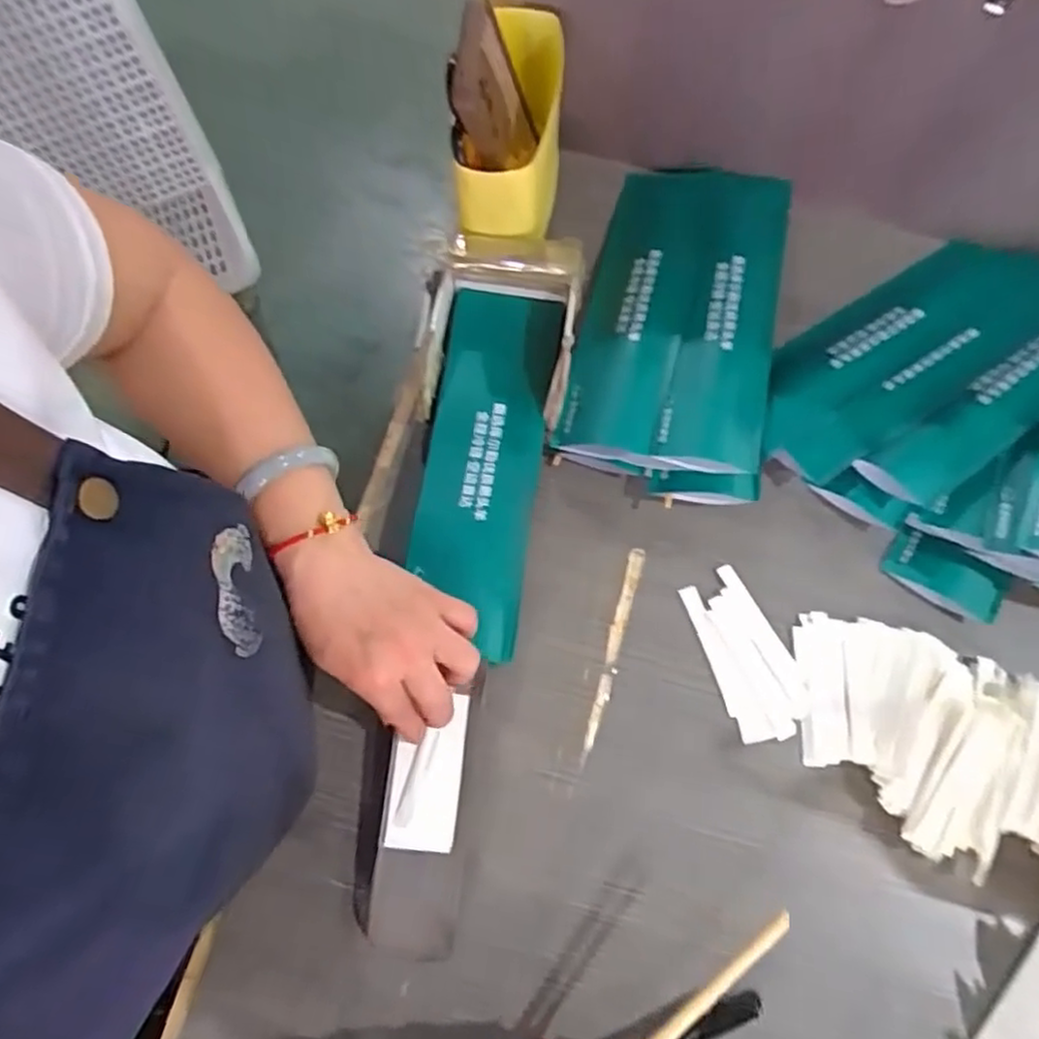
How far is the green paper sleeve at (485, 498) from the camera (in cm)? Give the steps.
Endpoints: (537, 298), (482, 658)
True size ~ 26.2 cm
Size in pixels = sqrt((537 - 482)**2 + (658 - 298)**2) = 364 px
Focal length ~ 700 px
Distance = focal length * true size / size in pixels = 700 * 26.2 / 364 = 50.4 cm
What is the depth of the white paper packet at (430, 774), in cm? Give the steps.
Endpoints: (455, 693), (434, 853)
True size ~ 10.3 cm
Size in pixels = sqrt((455 - 434)**2 + (853 - 693)**2) = 161 px
Distance = focal length * true size / size in pixels = 700 * 10.3 / 161 = 44.8 cm
